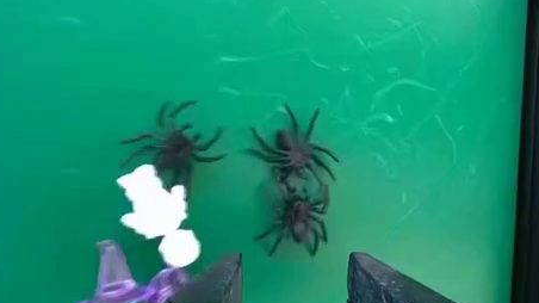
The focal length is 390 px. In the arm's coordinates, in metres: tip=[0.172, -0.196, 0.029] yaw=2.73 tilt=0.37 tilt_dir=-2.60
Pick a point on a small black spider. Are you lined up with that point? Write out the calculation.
Small black spider: pixel (298, 223)
Spot straight below the gripper: (274, 252)
Offset right in the picture ≈ 0.009 m
Offset up in the picture ≈ 0.012 m
Picture right, in the arm's axes = (cos(yaw), sin(yaw)) = (cos(2.73), sin(2.73)) = (-0.916, 0.400)
Picture up, in the arm's axes = (-sin(yaw), cos(yaw)) = (-0.400, -0.916)
Move = offset right × picture right + offset up × picture up = 0.009 × (-0.916, 0.400) + 0.012 × (-0.400, -0.916) = (-0.013, -0.007) m
New position = tip + move = (0.172, -0.196) + (-0.013, -0.007) = (0.159, -0.203) m
Length of the move = √((-0.013)² + (-0.007)²) = 0.015 m
Lined up (within 0.02 m)? 0.015 < 0.02, so yes
